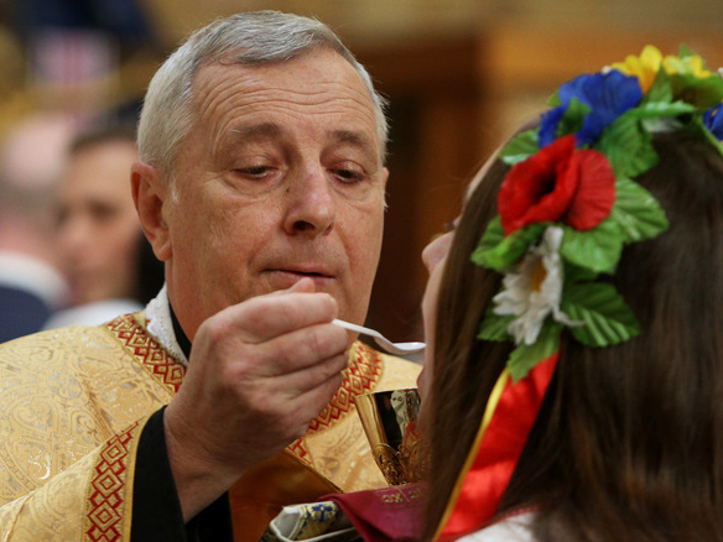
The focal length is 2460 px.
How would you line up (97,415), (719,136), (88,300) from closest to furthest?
(719,136), (97,415), (88,300)

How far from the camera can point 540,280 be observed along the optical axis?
346cm

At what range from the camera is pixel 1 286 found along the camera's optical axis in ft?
28.0

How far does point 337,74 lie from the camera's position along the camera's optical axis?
5.02m

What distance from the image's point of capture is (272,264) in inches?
186

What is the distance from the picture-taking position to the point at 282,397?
12.5ft

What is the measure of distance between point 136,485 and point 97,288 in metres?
5.37

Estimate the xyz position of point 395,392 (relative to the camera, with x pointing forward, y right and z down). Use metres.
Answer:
(4.53, 0.06, 0.22)

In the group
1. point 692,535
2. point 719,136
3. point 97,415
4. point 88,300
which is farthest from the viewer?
point 88,300

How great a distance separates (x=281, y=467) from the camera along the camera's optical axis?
473 cm

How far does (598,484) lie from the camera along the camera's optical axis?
3.28 meters

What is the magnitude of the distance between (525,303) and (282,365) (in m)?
0.51

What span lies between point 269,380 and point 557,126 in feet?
1.99

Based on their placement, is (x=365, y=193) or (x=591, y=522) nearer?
(x=591, y=522)

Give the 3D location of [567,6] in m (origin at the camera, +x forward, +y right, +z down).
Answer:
(16.46, 1.38, -1.77)

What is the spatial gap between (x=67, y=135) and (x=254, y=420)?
648 cm

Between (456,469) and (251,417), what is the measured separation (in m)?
0.44

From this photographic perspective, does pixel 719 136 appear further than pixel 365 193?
No

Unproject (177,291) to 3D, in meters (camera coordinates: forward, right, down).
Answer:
(5.08, -0.38, 0.04)

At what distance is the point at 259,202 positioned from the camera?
4.73 metres

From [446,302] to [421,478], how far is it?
73 cm

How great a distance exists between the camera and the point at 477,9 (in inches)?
631

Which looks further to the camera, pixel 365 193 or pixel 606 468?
pixel 365 193
